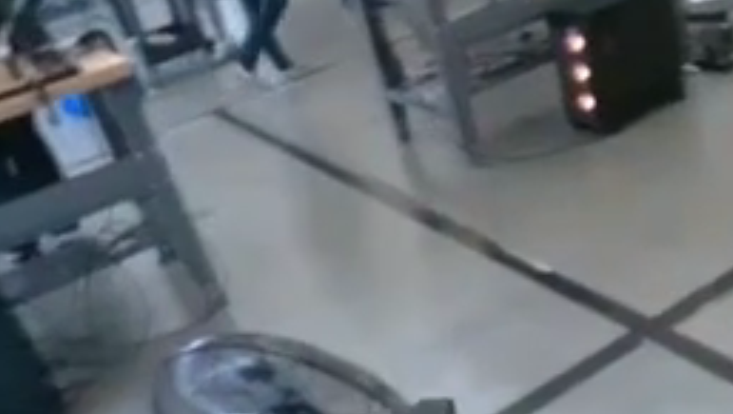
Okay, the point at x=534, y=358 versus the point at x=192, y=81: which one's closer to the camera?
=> point at x=534, y=358
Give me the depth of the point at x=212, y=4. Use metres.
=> 5.73
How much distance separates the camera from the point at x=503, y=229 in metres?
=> 3.15
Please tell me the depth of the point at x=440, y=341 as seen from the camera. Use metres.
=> 2.61
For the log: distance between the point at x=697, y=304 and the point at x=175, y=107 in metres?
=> 3.85
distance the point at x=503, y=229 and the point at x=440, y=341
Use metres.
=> 0.67
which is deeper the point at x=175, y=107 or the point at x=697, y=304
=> point at x=175, y=107
